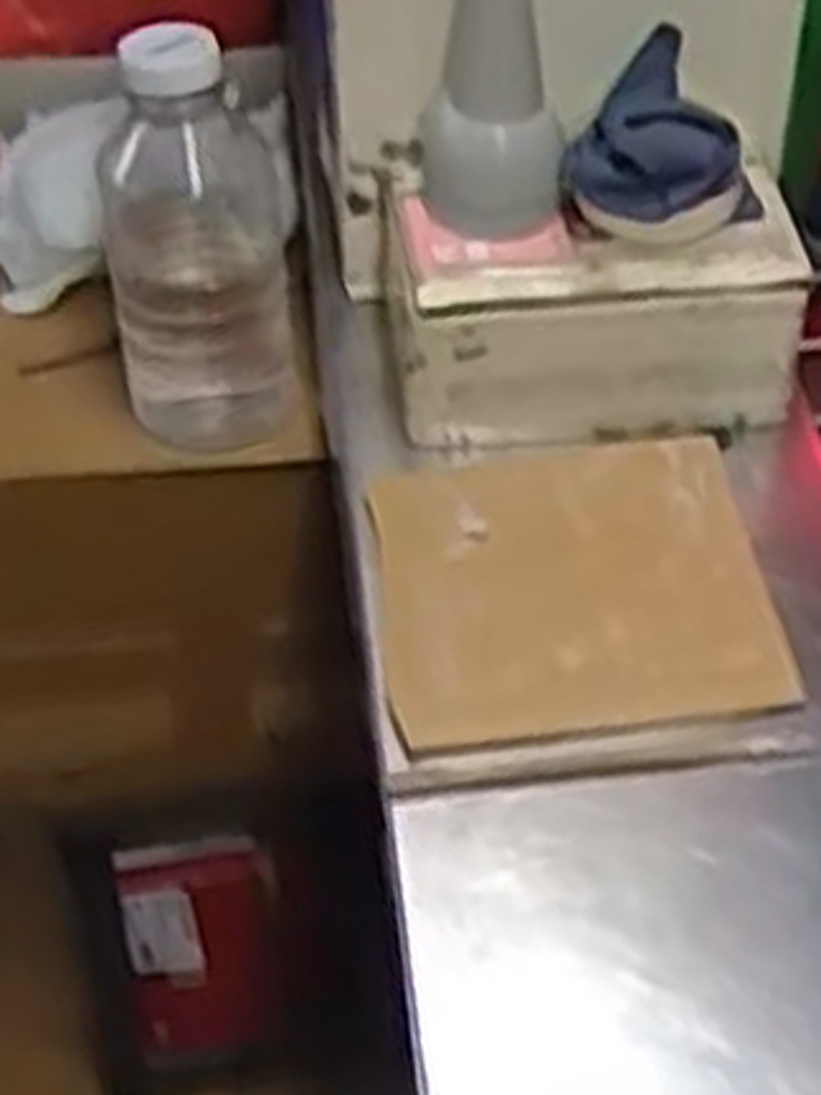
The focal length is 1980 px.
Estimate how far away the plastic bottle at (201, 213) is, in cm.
106.5
